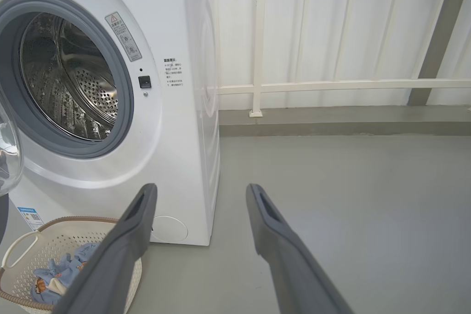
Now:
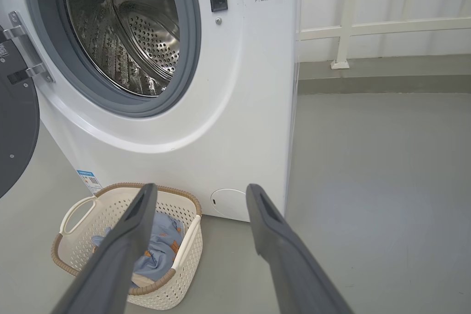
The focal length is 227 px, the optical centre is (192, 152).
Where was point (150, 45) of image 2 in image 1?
[95, 94]
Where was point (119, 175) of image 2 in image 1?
[62, 210]
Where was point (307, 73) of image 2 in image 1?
[229, 120]
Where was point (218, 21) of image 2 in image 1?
[145, 94]
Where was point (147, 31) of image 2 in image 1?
[92, 83]
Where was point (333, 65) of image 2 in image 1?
[250, 114]
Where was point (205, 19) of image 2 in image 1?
[136, 92]
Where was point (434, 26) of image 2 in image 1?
[319, 87]
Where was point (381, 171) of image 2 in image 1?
[282, 196]
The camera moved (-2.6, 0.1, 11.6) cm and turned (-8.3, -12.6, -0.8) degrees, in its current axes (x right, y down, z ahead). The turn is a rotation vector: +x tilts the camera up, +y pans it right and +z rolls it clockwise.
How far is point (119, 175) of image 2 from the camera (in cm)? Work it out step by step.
Match in image 1: (62, 210)
Lens distortion: small
Corrected for the turn = (62, 210) rotated by (8.3, 12.6, 0.8) degrees = (123, 171)
Shift in x = 123 − 119 = 4 px, too small to triangulate
Depth ≈ 57.8 cm
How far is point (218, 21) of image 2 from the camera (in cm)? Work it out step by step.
Match in image 1: (145, 94)
Lens distortion: small
Corrected for the turn = (145, 94) rotated by (8.3, 12.6, 0.8) degrees = (196, 59)
Shift in y = 59 − 21 = 38 px
Pixels from centre = 59 − 152 = -93 px
Depth = (focal length × move down − pixels from centre × move ahead) / shift = (227 × 0.1 − (-93) × 11.6) / 38 = (22.7 − (-1078.8)) / 38 = 1101.5 / 38 = 29.0 cm
